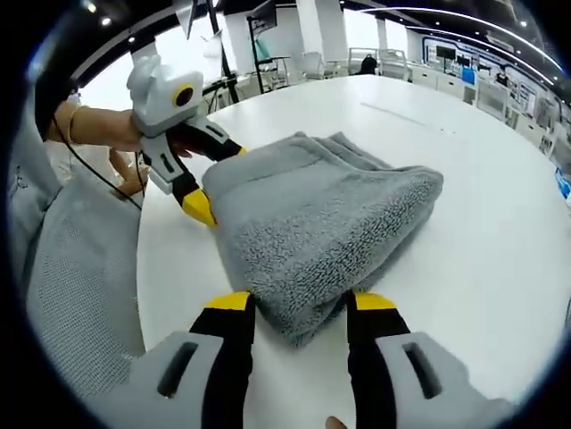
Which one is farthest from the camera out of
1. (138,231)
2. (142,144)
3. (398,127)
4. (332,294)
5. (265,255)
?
(398,127)

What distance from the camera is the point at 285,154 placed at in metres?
0.210

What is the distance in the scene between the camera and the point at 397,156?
243mm

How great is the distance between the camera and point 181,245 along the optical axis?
194 mm

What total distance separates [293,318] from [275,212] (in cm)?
8.2

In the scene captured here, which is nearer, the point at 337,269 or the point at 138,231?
the point at 337,269

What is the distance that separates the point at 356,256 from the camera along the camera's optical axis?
0.328ft

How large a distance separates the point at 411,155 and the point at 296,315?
0.270 metres

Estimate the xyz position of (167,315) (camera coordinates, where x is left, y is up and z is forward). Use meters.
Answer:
(0.128, -0.107, 0.133)

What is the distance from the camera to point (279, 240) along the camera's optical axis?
0.408 feet

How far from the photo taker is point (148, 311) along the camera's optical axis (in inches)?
5.29

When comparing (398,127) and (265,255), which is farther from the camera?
(398,127)

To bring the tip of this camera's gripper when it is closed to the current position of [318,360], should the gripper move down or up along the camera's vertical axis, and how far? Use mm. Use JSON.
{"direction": "down", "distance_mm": 52}

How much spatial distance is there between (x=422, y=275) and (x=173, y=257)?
258 millimetres

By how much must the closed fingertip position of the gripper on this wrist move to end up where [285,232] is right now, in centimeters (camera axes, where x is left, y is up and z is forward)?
(1.8, 3.8, 0.2)

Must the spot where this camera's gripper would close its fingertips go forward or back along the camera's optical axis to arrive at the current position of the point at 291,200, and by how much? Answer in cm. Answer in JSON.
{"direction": "forward", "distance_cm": 2.9}

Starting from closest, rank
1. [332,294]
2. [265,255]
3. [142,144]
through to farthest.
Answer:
[332,294] → [265,255] → [142,144]

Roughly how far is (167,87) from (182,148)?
10.6cm

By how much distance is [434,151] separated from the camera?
24.3 cm

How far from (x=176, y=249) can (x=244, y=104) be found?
2.080ft

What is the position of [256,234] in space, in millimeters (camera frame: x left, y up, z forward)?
(28, -19, 132)

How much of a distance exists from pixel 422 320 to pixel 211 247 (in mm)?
212

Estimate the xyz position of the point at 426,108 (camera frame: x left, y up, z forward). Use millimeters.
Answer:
(-389, 293, 395)

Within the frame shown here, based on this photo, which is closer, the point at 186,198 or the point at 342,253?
the point at 342,253

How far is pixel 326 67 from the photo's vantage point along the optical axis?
2914mm

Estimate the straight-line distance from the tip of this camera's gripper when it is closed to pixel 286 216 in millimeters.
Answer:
54

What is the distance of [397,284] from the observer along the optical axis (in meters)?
0.128
